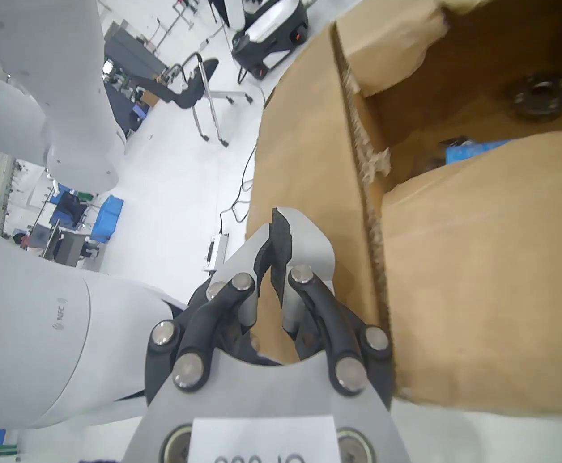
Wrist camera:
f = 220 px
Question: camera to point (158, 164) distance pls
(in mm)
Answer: 2800 millimetres

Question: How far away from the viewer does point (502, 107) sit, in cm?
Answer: 21.1 centimetres

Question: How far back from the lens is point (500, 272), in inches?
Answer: 2.9 inches

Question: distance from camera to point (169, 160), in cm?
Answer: 261.4 centimetres

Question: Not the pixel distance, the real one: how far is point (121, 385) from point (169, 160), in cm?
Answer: 283.1 centimetres

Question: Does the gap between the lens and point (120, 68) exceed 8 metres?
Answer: No

